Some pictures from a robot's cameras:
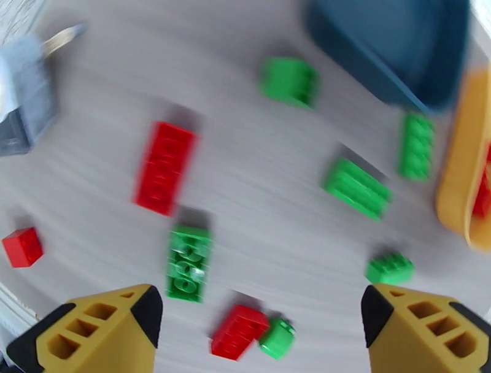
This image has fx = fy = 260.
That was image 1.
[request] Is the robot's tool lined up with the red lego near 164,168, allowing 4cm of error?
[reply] No
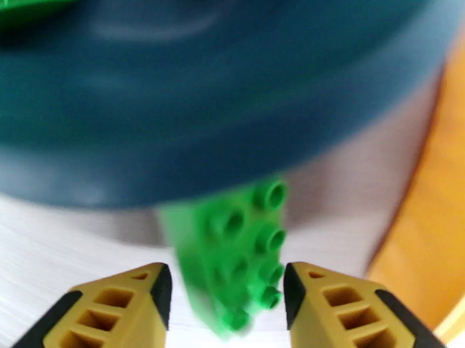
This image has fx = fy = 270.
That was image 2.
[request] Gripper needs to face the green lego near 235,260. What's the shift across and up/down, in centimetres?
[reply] Right: 0cm, up: 2cm
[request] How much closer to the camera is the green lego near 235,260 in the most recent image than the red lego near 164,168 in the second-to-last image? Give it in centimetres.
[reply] 10cm
